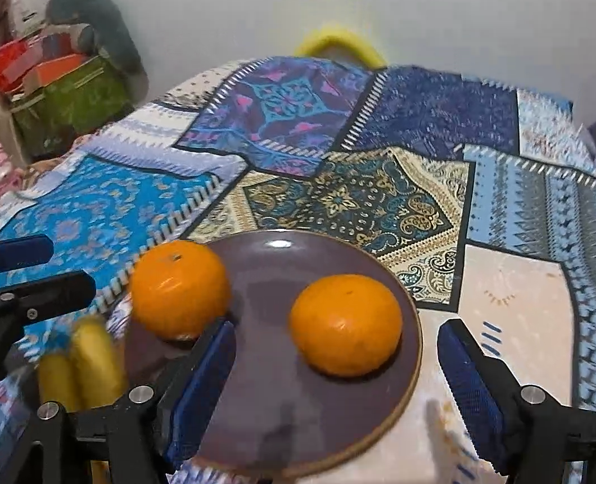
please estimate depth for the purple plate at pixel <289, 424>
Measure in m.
Roughly 0.18 m

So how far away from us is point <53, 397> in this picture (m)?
Roughly 0.17 m

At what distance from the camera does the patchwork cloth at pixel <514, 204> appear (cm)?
Roughly 29 cm

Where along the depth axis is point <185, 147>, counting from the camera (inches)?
Roughly 16 in

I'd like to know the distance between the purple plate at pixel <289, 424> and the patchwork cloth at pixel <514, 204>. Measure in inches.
Roughly 11 in

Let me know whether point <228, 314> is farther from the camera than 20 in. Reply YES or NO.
NO

